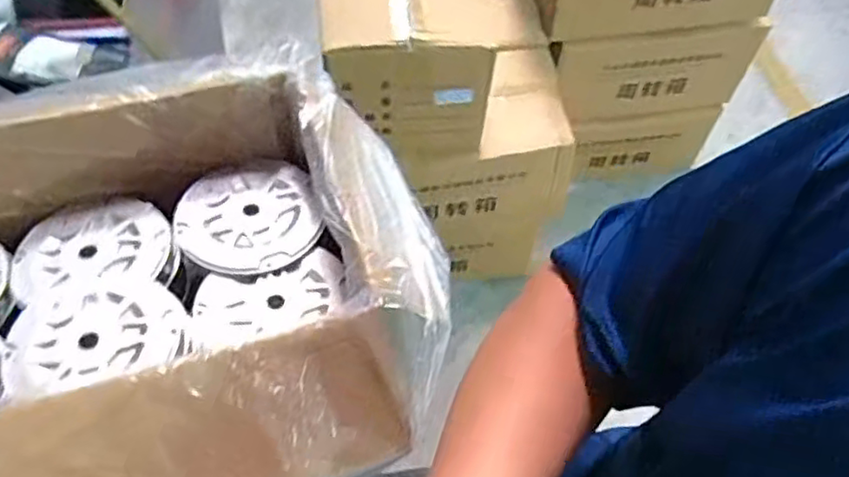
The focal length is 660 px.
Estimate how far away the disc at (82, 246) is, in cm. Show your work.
Edges: (11, 263), (172, 237)
Real size ~ 14.9 cm
Size in pixels = sqrt((172 - 11)**2 + (263 - 237)**2) = 163 px
Distance = focal length * real size / size in pixels = 660 * 14.9 / 163 = 60.3 cm
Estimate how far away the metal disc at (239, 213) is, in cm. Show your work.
Edges: (172, 223), (324, 223)
Real size ~ 14.4 cm
Size in pixels = 324 - 172 = 152 px
Distance = focal length * real size / size in pixels = 660 * 14.4 / 152 = 62.5 cm
